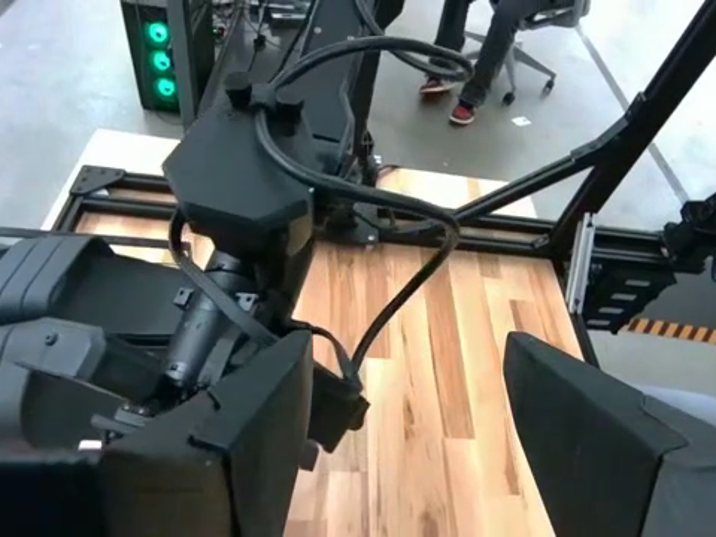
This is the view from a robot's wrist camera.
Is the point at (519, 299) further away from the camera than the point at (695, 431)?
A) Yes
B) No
A
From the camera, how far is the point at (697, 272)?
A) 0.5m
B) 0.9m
B
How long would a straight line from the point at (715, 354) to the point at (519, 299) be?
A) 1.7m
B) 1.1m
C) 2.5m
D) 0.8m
A
